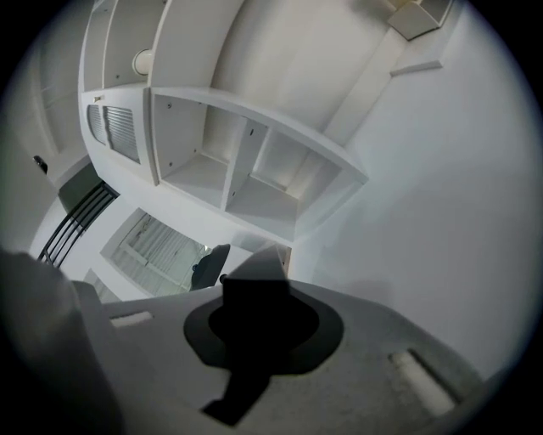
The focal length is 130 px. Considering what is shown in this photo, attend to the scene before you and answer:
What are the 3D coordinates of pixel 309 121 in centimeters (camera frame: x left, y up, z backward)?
(-12.7, 30.3, -34.8)

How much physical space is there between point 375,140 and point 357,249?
0.797 ft

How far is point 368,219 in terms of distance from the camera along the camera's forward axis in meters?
0.17

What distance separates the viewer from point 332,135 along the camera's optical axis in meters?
0.34

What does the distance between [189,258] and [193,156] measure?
5087 mm

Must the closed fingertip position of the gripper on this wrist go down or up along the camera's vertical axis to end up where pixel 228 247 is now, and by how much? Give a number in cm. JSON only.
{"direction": "down", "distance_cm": 13.5}

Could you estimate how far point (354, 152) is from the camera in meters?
0.28

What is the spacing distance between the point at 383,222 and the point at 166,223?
5.878 feet

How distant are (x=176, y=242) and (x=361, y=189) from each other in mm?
3957

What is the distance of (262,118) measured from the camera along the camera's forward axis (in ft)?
0.58

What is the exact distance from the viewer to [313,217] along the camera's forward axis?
33.6cm

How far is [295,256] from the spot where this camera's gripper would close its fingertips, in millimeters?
270

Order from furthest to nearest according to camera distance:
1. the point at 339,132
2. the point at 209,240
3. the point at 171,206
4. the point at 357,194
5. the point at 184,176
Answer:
the point at 209,240, the point at 171,206, the point at 184,176, the point at 339,132, the point at 357,194

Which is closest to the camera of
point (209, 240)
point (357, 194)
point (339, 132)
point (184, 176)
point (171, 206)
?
point (357, 194)

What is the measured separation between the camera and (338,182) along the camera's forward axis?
277 millimetres

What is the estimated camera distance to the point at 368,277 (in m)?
0.13

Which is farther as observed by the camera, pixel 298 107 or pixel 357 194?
pixel 298 107

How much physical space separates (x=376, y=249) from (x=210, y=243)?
1.39 m

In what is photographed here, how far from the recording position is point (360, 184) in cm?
21.4

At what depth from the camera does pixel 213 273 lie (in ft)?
1.94

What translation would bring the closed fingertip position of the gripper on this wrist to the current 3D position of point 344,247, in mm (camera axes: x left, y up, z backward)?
(-137, -1, -93)

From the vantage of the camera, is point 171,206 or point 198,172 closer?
point 198,172

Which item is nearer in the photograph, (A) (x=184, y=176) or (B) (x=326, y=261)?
(B) (x=326, y=261)

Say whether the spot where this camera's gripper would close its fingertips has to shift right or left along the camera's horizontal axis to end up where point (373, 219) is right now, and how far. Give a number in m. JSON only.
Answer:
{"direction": "right", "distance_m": 0.165}

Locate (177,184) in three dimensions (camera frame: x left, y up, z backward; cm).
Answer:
(28.8, 9.8, -34.6)

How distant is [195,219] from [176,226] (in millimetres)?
486

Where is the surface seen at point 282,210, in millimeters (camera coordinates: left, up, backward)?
(-48, 22, -460)
